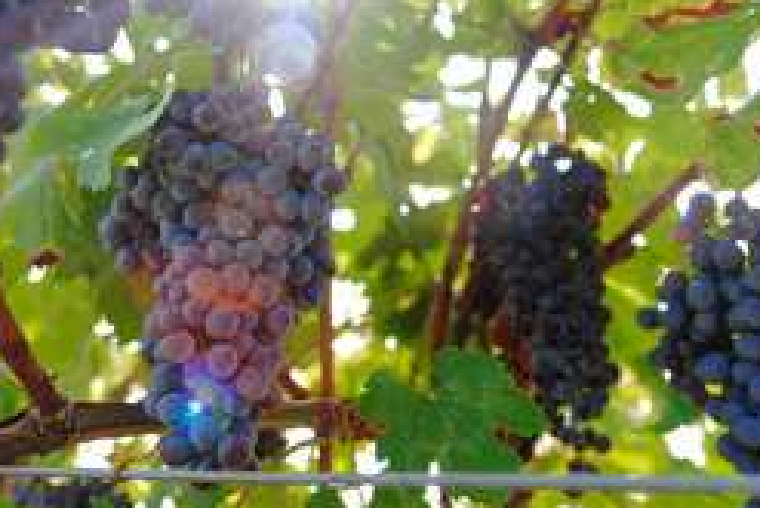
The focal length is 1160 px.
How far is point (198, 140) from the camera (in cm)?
48.4
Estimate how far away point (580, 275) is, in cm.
65.3
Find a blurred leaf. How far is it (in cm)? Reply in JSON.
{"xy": [453, 420], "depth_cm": 51.9}
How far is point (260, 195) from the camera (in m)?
0.478
